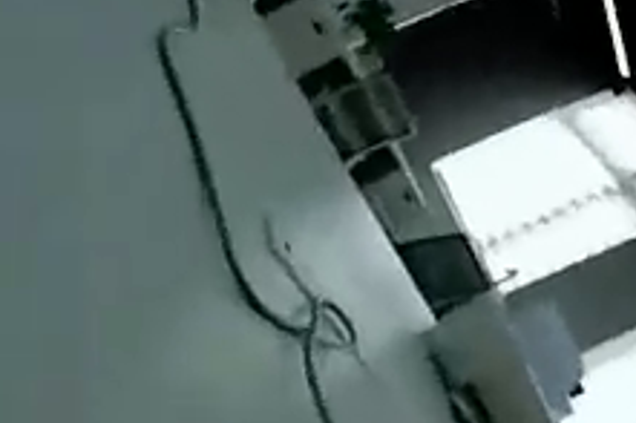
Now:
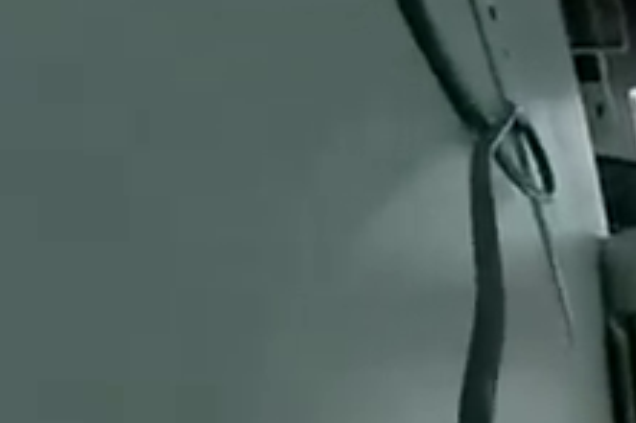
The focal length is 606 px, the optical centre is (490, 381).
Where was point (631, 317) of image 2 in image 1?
[468, 387]
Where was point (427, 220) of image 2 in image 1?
[295, 407]
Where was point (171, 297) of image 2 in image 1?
out of view
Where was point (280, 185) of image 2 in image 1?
out of view
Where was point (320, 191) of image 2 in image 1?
[254, 422]
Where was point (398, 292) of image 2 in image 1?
out of view
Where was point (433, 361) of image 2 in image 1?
out of view
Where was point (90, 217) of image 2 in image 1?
out of view
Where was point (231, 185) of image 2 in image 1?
out of view
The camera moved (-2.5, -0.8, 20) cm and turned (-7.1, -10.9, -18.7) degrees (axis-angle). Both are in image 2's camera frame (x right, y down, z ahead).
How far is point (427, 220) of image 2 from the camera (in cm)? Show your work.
Same point in image 1: (295, 407)
Lens distortion: too large to triangulate
Depth by eye ≈ 18.7 cm
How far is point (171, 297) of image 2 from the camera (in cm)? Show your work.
Same point in image 1: out of view, so can't triangulate
Depth by eye ≈ 7.8 cm
